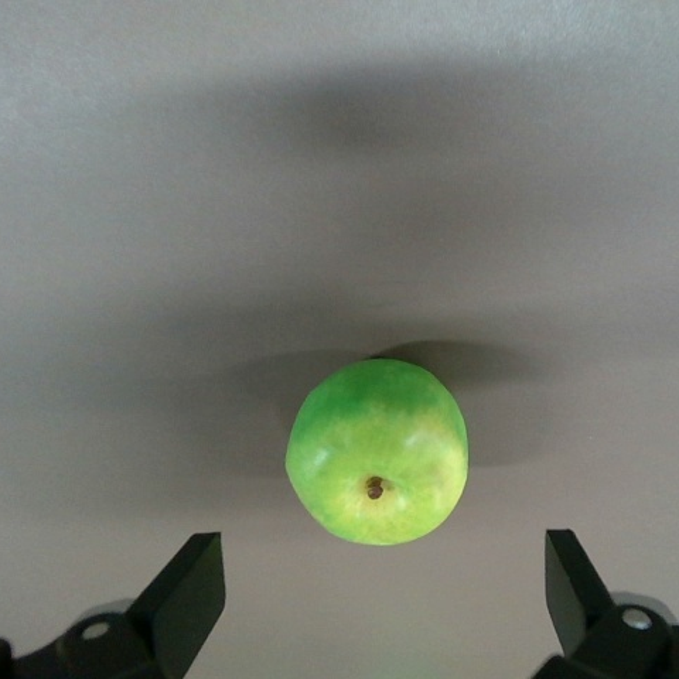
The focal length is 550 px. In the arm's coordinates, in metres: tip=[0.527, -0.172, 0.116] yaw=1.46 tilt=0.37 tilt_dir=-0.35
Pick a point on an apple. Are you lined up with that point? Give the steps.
Apple: pixel (376, 451)
Going straight down, the gripper lands at: (409, 400)
Error right in the image ≈ -0.013 m
Error up in the image ≈ -0.013 m
Image right, in the arm's axes = (cos(yaw), sin(yaw)) = (cos(1.46), sin(1.46)) = (0.111, 0.994)
Image up, in the arm's axes = (-sin(yaw), cos(yaw)) = (-0.994, 0.111)
Move = error right × image right + error up × image up = -0.013 × (0.111, 0.994) + (-0.013) × (-0.994, 0.111) = (0.011, -0.014) m
Goal = tip + move = (0.527, -0.172) + (0.011, -0.014) = (0.538, -0.186) m
Length of the move = √(0.011² + (-0.014)²) = 0.018 m
Lined up (within 0.02 m)? 0.018 < 0.02, so yes
